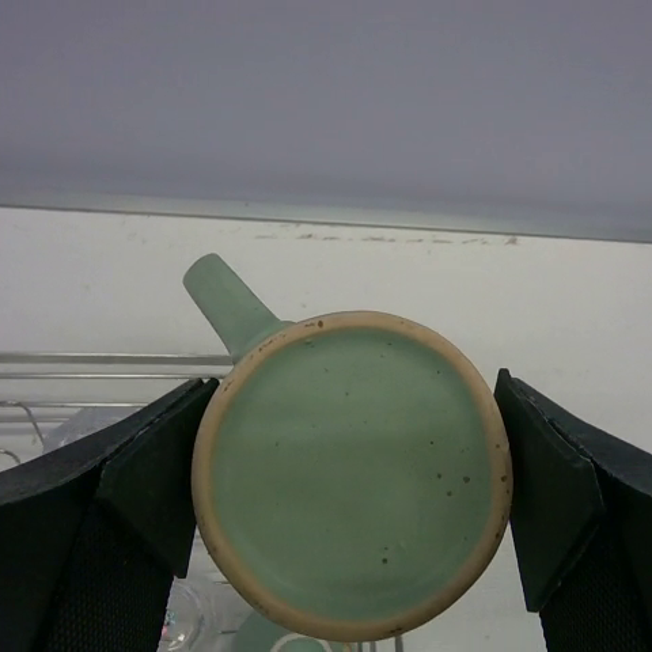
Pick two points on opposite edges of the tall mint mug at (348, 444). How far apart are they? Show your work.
Actual size ≈ 7.2 cm
Edges: (194, 451), (505, 438)
Size in pixels = √((505 - 194)² + (451 - 438)²) = 311 px
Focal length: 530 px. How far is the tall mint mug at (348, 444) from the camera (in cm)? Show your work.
Depth = focal length × actual size / size in pixels = 530 × 7.2 / 311 = 12.3 cm
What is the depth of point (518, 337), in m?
0.54
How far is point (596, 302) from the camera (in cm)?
58.2
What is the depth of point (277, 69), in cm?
41.4
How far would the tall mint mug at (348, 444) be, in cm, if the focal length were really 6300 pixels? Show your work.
Depth = focal length × actual size / size in pixels = 6300 × 7.2 / 311 = 145.9 cm
